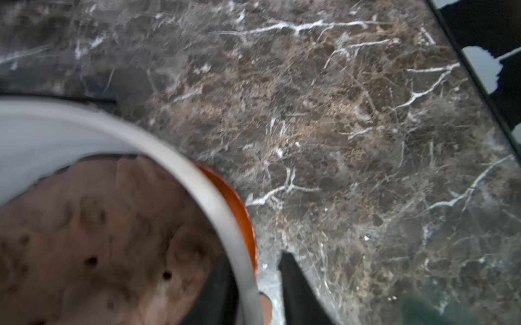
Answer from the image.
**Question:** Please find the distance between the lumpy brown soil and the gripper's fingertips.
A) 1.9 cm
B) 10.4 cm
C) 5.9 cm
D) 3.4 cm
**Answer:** B

